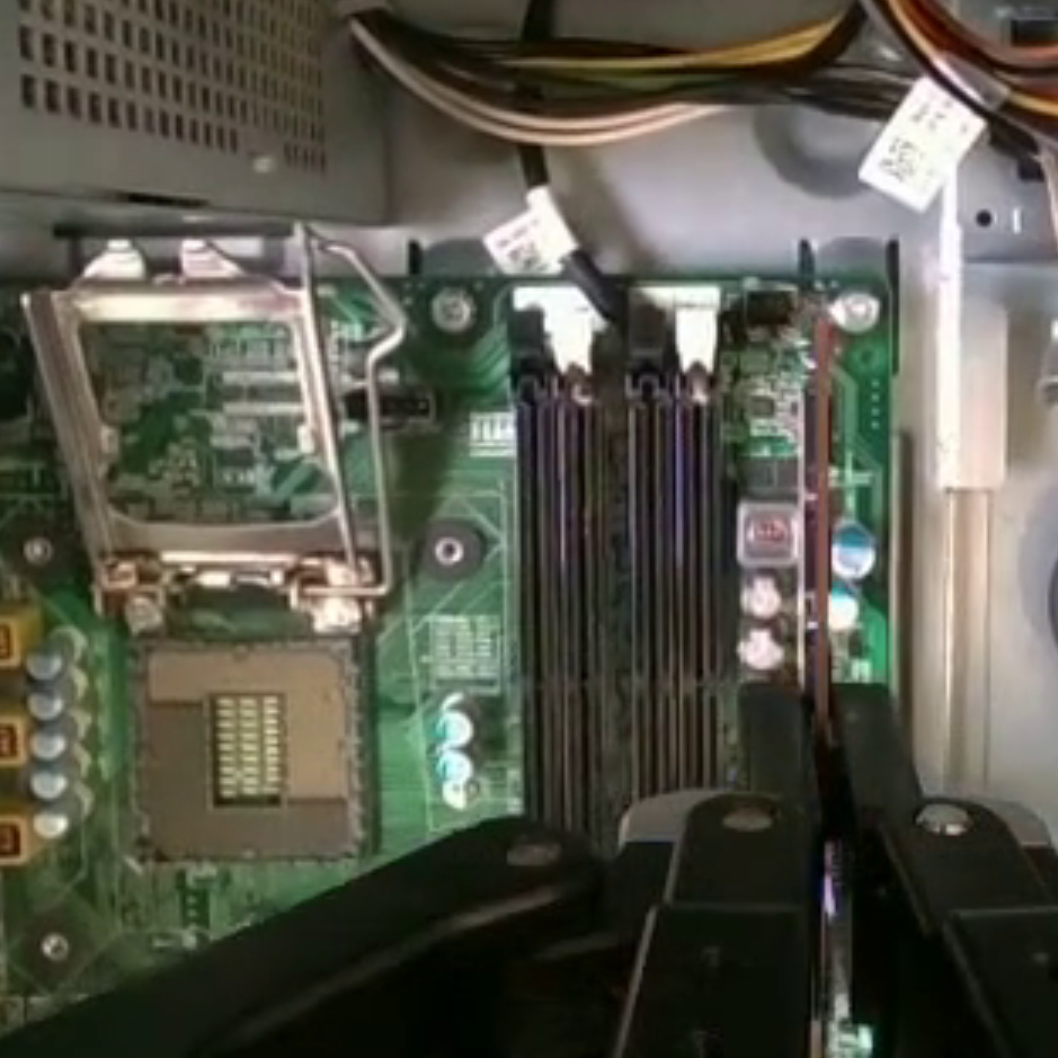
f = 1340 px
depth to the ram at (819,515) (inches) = 9.4
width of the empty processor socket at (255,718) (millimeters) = 39
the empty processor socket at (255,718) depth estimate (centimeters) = 24.5
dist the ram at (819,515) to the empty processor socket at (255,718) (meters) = 0.110
